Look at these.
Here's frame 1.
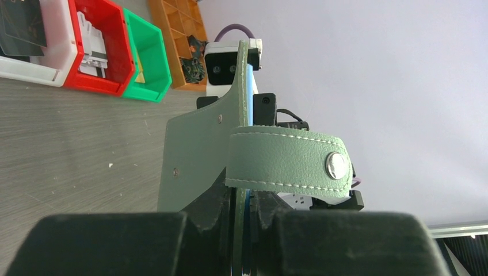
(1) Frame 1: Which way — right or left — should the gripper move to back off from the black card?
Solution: right
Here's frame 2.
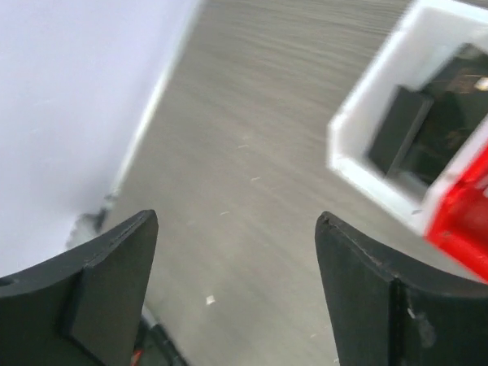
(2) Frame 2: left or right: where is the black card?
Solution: right
